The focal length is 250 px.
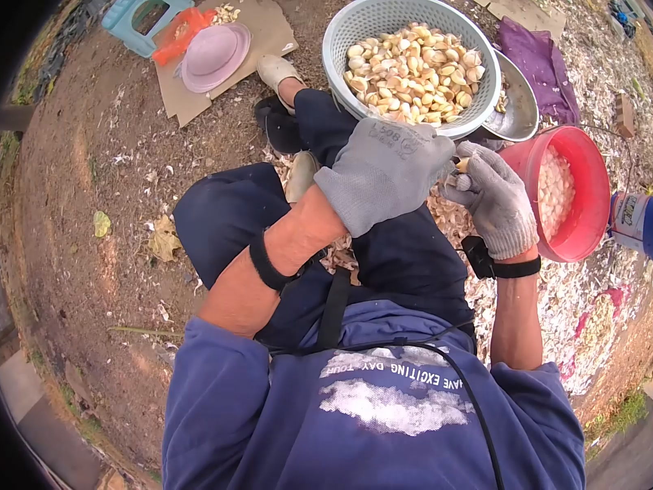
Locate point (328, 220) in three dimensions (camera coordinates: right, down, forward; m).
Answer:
(0.002, -0.022, 0.224)

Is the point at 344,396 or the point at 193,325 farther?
the point at 193,325

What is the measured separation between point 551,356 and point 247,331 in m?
1.346

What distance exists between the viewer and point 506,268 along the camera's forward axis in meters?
0.263

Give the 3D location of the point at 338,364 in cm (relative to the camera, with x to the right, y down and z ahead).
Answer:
(1.1, 13.1, 25.5)

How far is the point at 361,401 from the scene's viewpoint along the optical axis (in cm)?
19.4

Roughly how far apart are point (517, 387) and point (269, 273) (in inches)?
13.01

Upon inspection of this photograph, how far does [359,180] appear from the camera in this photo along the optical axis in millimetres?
207

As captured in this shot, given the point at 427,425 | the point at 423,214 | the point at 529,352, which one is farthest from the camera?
the point at 423,214

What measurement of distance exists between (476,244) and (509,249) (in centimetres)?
6.3

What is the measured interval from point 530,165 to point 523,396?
1.356 ft

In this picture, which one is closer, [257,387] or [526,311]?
[257,387]

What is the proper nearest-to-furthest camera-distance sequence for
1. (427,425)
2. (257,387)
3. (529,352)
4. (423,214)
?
1. (427,425)
2. (257,387)
3. (529,352)
4. (423,214)

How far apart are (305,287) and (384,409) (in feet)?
0.778

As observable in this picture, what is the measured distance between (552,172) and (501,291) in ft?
1.429

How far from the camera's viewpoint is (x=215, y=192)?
0.293m

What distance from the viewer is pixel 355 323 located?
0.365 metres

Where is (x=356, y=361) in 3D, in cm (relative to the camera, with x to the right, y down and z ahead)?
(3.0, 12.6, 25.1)

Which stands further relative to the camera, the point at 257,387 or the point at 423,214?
the point at 423,214

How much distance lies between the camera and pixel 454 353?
265 mm

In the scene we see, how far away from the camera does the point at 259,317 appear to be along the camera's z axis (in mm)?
277

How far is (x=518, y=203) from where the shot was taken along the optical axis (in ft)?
0.733

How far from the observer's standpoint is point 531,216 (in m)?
0.226
